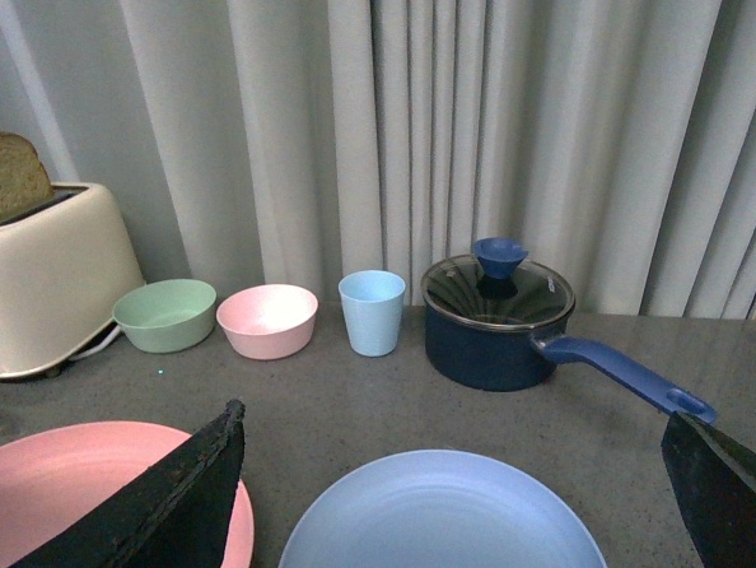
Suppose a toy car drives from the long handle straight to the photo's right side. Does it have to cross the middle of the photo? no
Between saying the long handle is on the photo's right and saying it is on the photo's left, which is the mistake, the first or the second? the second
